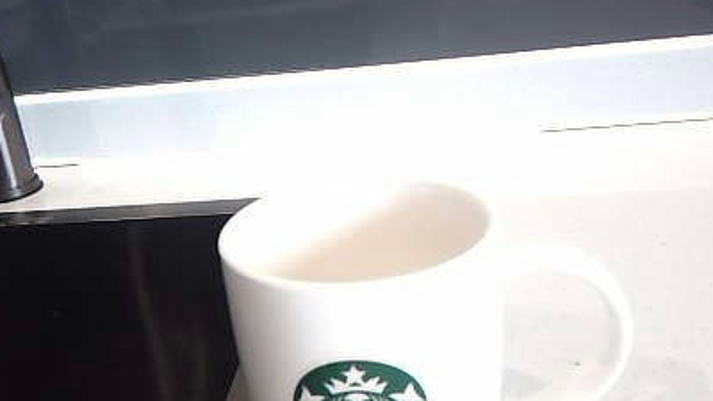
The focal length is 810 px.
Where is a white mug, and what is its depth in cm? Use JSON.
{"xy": [364, 287], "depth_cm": 21.2}
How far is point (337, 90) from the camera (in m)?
0.590
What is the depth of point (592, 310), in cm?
35.9
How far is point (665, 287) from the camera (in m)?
0.370
